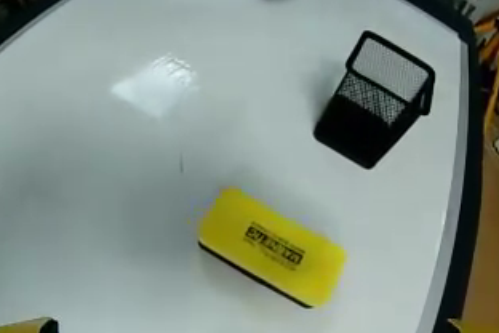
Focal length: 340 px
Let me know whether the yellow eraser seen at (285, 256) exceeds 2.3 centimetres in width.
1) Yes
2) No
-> 1
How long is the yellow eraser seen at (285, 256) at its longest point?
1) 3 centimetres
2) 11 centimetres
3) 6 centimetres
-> 2
